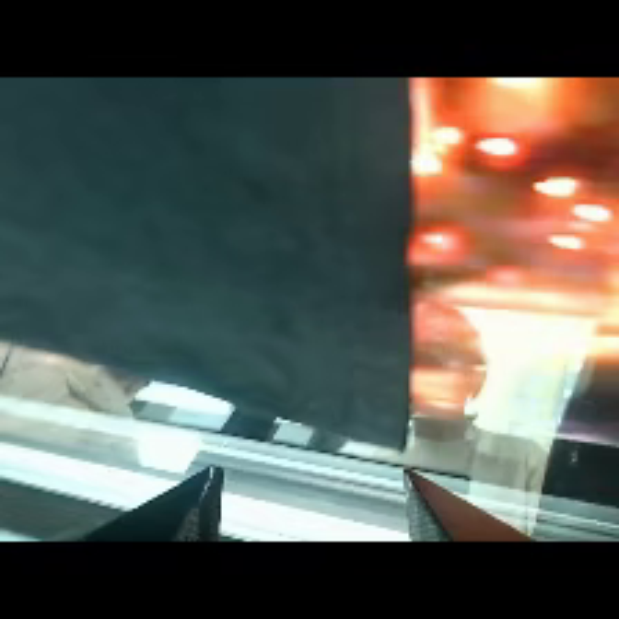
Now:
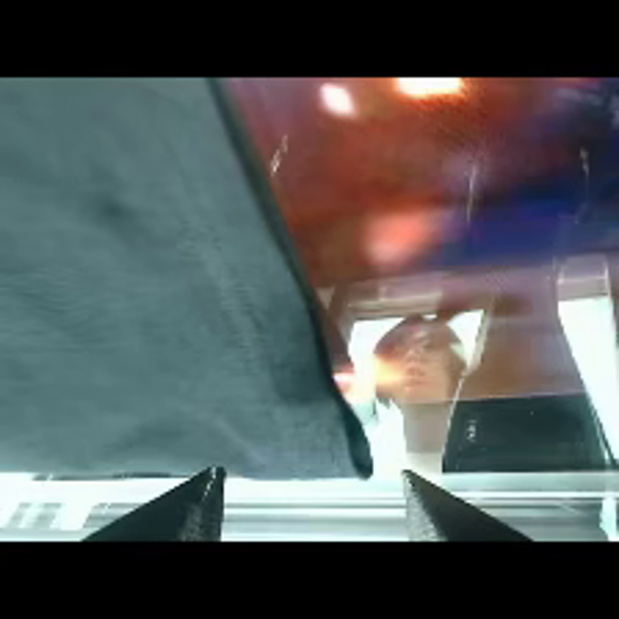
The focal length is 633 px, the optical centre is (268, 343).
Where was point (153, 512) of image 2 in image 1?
on the gripper
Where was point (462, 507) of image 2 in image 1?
on the gripper
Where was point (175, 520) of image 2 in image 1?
on the gripper
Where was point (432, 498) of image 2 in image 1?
on the gripper
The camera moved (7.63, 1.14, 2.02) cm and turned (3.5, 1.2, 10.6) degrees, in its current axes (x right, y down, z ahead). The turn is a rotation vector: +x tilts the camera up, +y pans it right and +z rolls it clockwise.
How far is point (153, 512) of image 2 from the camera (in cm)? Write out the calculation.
Match in image 1: it moves with the camera, so can't triangulate
Depth by eye: about 15.4 cm
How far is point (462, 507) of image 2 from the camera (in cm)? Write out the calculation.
Match in image 1: it moves with the camera, so can't triangulate
Depth by eye: about 15.9 cm
